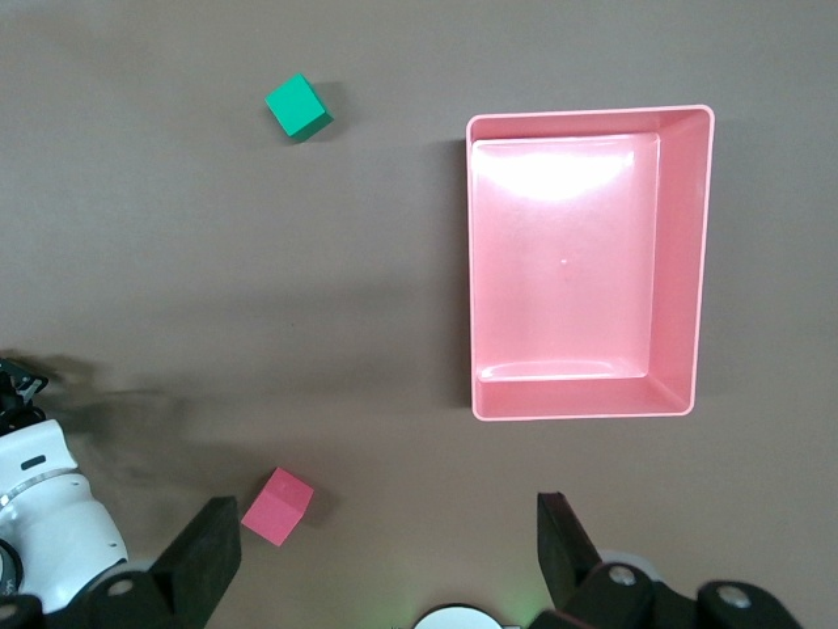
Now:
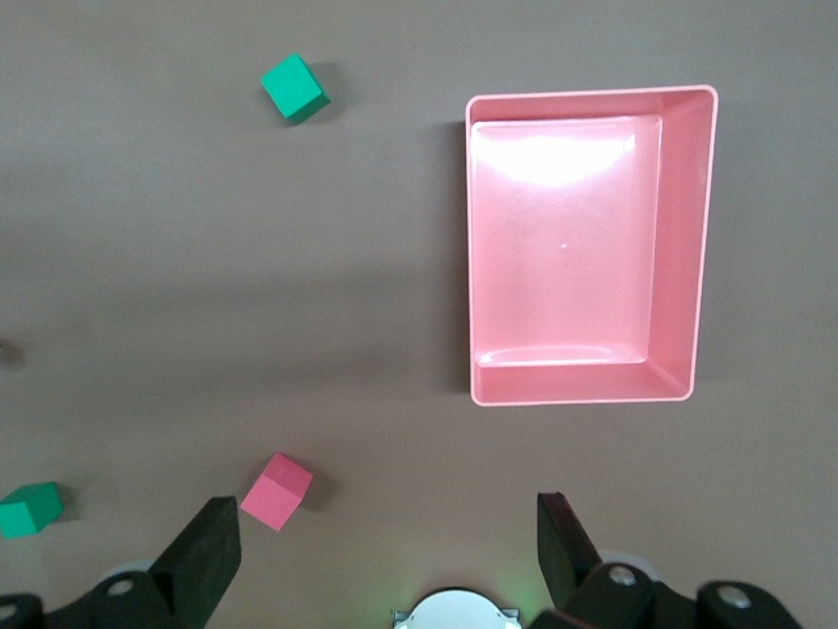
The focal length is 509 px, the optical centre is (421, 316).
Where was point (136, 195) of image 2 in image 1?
[142, 211]
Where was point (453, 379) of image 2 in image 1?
[454, 394]
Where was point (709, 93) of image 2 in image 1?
[705, 112]
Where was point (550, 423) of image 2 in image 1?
[551, 438]
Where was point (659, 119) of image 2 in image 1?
[657, 137]
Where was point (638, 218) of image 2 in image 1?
[637, 234]
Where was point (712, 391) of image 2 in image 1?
[713, 405]
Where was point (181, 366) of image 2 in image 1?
[183, 380]
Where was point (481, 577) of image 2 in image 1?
[482, 593]
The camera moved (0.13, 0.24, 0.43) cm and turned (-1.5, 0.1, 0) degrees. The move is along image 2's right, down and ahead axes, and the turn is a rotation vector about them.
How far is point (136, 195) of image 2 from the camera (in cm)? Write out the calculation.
In image 1: (142, 211)
Lens distortion: small
Corrected for the turn = (142, 211) rotated by (1.5, -0.1, 0) degrees = (139, 197)
Shift in x = 139 - 136 = 3 px, too small to triangulate
Depth by eye ~ 61.8 cm
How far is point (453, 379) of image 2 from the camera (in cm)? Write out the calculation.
In image 1: (454, 394)
Lens distortion: small
Corrected for the turn = (454, 394) rotated by (1.5, -0.1, 0) degrees = (453, 380)
Shift in y = 380 - 379 = 1 px, too small to triangulate
Depth by eye ~ 66.2 cm
